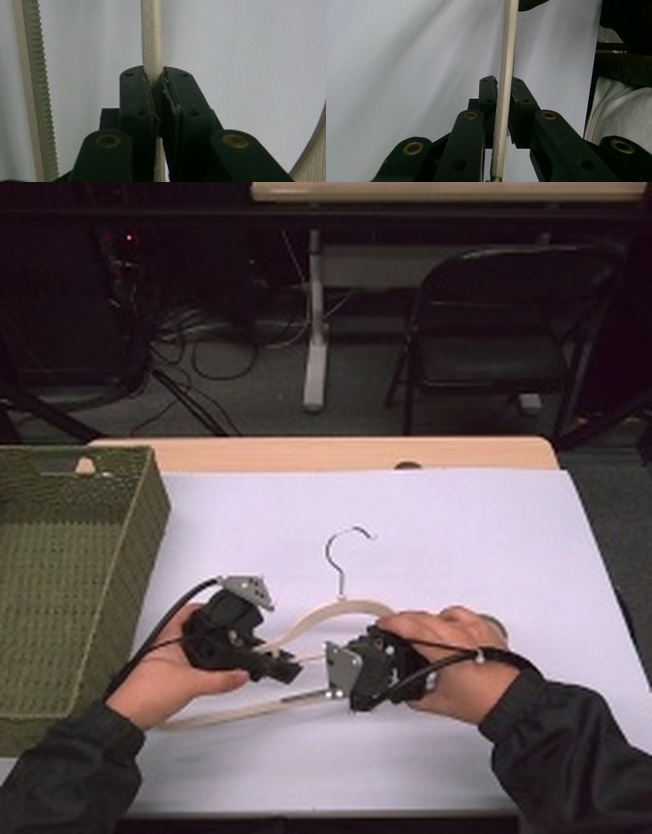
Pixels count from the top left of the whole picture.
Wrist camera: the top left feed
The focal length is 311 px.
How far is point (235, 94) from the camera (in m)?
0.246
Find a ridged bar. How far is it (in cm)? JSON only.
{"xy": [28, 46], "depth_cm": 14.1}
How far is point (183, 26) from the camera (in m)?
0.209
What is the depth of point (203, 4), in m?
0.221
